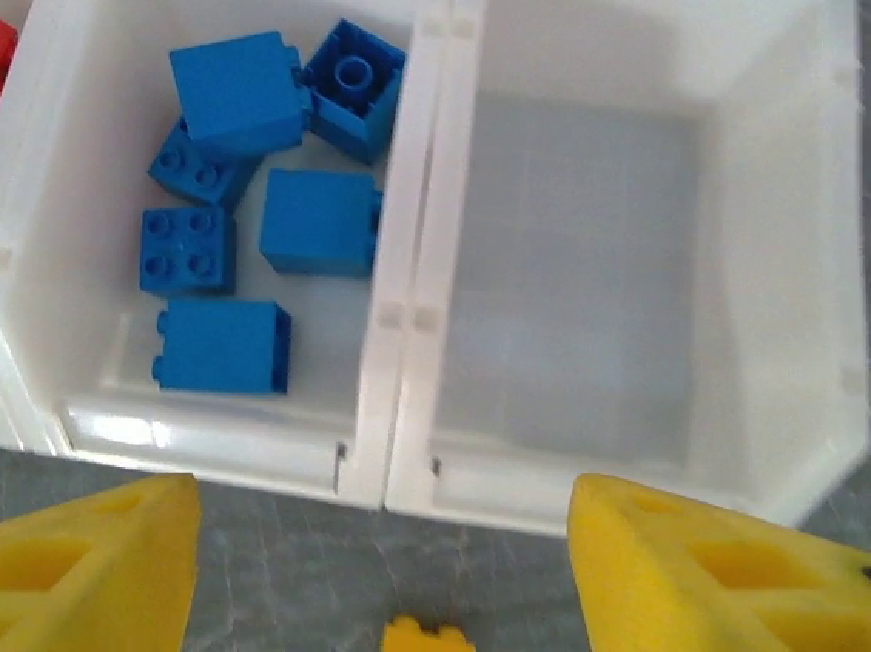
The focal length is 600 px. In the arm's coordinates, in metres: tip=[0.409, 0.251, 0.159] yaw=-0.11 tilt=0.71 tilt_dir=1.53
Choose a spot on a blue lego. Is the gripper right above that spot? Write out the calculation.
Blue lego: at (245, 100)
Going straight down, the gripper lands at: (404, 471)
Offset right in the image ≈ -0.051 m
Offset up in the image ≈ 0.119 m
Image right, in the arm's axes = (cos(yaw), sin(yaw)) = (cos(-0.11), sin(-0.11)) = (0.994, -0.110)
Image up, in the arm's axes = (-sin(yaw), cos(yaw)) = (0.110, 0.994)
Move = offset right · image right + offset up · image up = -0.051 · (0.994, -0.110) + 0.119 · (0.110, 0.994) = (-0.038, 0.124) m
Target = tip + move = (0.409, 0.251) + (-0.038, 0.124) = (0.371, 0.375) m
Distance to move = √((-0.038)² + 0.124²) = 0.130 m
Lined up (within 0.02 m)? 0.130 ≥ 0.02, so no
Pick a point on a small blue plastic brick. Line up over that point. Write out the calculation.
Small blue plastic brick: at (321, 216)
Going straight down, the gripper lands at: (404, 471)
Offset right in the image ≈ -0.029 m
Offset up in the image ≈ 0.085 m
Image right, in the arm's axes = (cos(yaw), sin(yaw)) = (cos(-0.11), sin(-0.11)) = (0.994, -0.110)
Image up, in the arm's axes = (-sin(yaw), cos(yaw)) = (0.110, 0.994)
Move = offset right · image right + offset up · image up = -0.029 · (0.994, -0.110) + 0.085 · (0.110, 0.994) = (-0.019, 0.088) m
Target = tip + move = (0.409, 0.251) + (-0.019, 0.088) = (0.390, 0.339) m
Distance to move = √((-0.019)² + 0.088²) = 0.090 m
Lined up before the move (within 0.02 m)? 0.090 ≥ 0.02, so no
